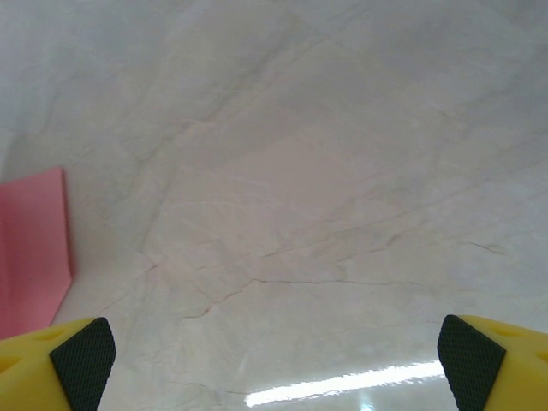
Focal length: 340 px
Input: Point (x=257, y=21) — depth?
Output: ~8.7 inches
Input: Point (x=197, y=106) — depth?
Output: ~9.5 inches
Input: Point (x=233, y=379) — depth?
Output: ~9.4 inches
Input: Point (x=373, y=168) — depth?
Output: ~7.9 inches
